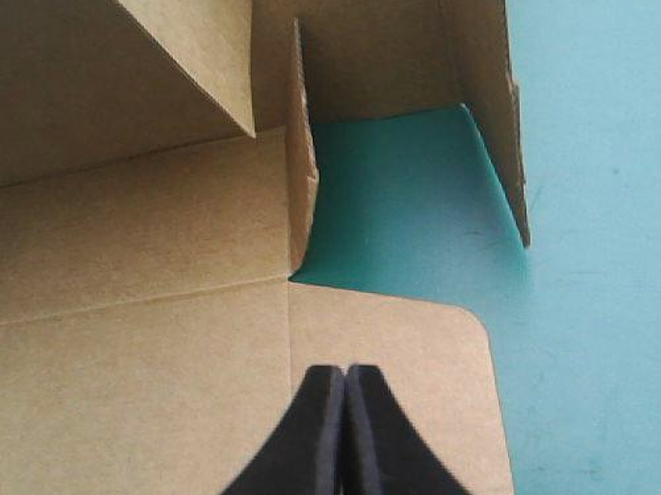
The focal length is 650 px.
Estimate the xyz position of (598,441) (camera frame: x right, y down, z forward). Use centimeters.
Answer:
(11.2, 8.1, 27.5)

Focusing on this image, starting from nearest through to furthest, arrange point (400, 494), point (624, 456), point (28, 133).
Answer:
point (400, 494)
point (624, 456)
point (28, 133)

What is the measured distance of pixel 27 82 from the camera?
0.902ft

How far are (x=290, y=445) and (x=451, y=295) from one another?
0.236m

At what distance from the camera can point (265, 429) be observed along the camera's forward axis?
12.48 inches

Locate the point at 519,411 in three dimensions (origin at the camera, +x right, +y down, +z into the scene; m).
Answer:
(0.083, 0.072, 0.287)

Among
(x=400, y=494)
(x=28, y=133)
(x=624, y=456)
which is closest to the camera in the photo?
(x=400, y=494)

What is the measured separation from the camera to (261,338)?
0.333m

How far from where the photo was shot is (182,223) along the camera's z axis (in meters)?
0.371

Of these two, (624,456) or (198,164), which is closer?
(624,456)

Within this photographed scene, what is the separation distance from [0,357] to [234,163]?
0.558ft

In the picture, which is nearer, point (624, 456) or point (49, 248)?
point (624, 456)

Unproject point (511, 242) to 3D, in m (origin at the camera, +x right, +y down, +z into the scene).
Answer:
(0.088, -0.003, 0.318)

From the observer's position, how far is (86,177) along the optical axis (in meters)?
0.399

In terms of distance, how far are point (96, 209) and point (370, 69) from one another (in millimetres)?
181

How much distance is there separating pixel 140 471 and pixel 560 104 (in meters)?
0.281

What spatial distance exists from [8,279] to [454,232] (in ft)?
0.855

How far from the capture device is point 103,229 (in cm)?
38.4

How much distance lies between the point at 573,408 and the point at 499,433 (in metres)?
0.033

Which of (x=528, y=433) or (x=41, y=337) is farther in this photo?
(x=41, y=337)

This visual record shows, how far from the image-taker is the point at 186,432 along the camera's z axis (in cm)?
32.6

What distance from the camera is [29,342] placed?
1.212ft

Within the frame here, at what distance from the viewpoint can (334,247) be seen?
13.55 inches
